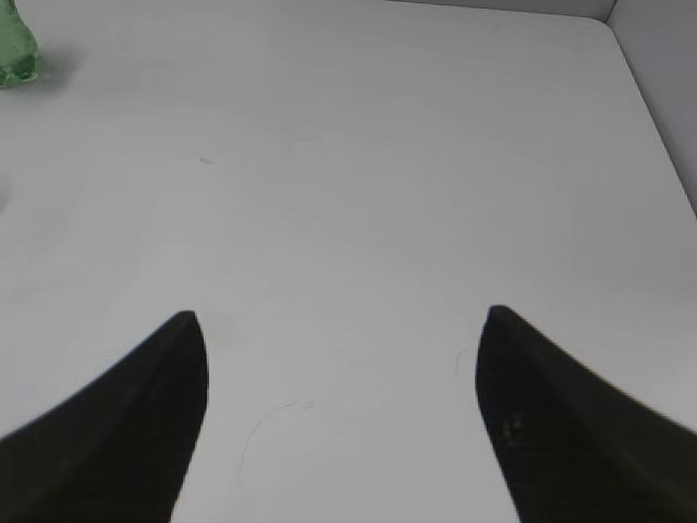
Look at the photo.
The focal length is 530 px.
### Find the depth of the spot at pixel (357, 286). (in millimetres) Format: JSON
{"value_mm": 376}

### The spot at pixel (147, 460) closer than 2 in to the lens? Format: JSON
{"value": false}

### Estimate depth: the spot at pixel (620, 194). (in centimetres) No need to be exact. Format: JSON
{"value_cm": 44}

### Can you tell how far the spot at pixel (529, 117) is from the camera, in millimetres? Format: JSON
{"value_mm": 495}

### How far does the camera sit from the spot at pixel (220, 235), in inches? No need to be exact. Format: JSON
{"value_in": 16}

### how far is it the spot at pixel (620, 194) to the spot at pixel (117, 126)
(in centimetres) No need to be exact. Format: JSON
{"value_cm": 43}

